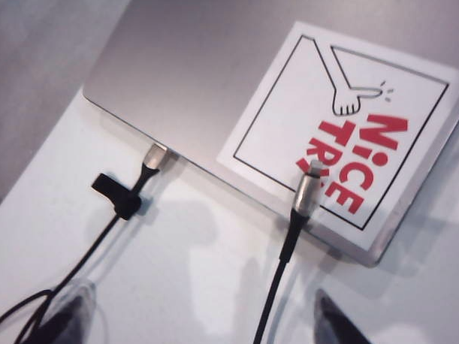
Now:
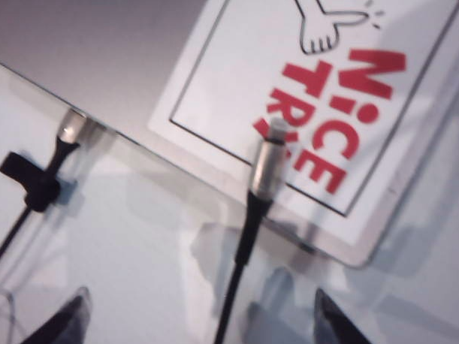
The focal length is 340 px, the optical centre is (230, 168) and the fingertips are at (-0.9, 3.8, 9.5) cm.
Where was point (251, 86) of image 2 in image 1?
[294, 136]
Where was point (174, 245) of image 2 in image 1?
[229, 250]
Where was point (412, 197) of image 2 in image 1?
[410, 218]
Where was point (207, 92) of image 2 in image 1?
[262, 138]
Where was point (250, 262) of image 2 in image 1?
[289, 264]
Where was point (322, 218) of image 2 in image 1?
[345, 231]
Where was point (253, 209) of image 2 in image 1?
[295, 223]
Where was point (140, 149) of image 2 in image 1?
[206, 176]
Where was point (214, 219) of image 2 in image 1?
[262, 230]
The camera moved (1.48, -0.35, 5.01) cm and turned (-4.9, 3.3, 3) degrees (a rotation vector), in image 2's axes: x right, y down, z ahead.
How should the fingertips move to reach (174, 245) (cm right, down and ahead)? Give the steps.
Match in image 1: (229, 250)
Lens distortion: small
Corrected for the turn = (229, 250) rotated by (4.9, -3.3, -3) degrees = (213, 220)
Parallax in x = 213 − 174 = 39 px
Pixels from centre = 213 − 230 = -17 px
Depth = (focal length × move right − pixels from centre × move ahead) ÷ parallax = (340 × 1.48 − (-17) × 5.01) ÷ 39 = (503.2 − (-85.17)) ÷ 39 = 588.37 ÷ 39 = 15.1 cm
Right of the camera = (x − centre x) × depth ÷ focal length = (174 − 230) × 15.1 ÷ 340 = -2.5 cm
Down from the camera = (y − centre y) × depth ÷ focal length = (245 − 168) × 15.1 ÷ 340 = 3.4 cm
Offset = (right, down, depth) − fingertips = (-2.5, 3.4, 15.1) − (-0.9, 3.8, 9.5) = (-1.6, -0.4, 5.6) cm
Between the fingers? no
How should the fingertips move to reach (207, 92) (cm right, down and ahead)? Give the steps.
Match in image 1: (262, 138)
Lens distortion: small
Corrected for the turn = (262, 138) rotated by (4.9, -3.3, -3) degrees = (240, 107)
Parallax in x = 240 − 207 = 33 px
Pixels from centre = 240 − 230 = 10 px
Depth = (focal length × move right − pixels from centre × move ahead) ÷ parallax = (340 × 1.48 − 10 × 5.01) ÷ 33 = (503.2 − 50.1) ÷ 33 = 453.1 ÷ 33 = 13.7 cm
Right of the camera = (x − centre x) × depth ÷ focal length = (207 − 230) × 13.7 ÷ 340 = -0.9 cm
Down from the camera = (y − centre y) × depth ÷ focal length = (92 − 168) × 13.7 ÷ 340 = -3.1 cm
Offset = (right, down, depth) − fingertips = (-0.9, -3.1, 13.7) − (-0.9, 3.8, 9.5) = (0.0, -6.9, 4.2) cm
Between the fingers? no
